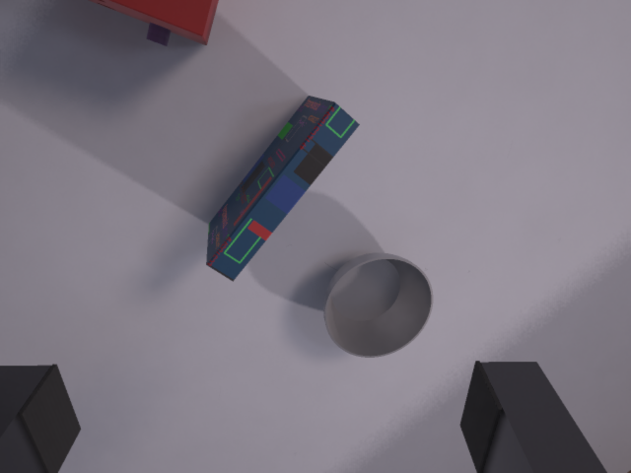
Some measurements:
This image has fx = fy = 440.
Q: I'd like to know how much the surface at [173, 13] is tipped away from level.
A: ~0°
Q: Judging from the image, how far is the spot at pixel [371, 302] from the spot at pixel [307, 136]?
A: ~142 mm
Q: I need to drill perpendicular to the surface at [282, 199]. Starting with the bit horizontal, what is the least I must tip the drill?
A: ~90°
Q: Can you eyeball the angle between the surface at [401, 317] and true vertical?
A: ~24°
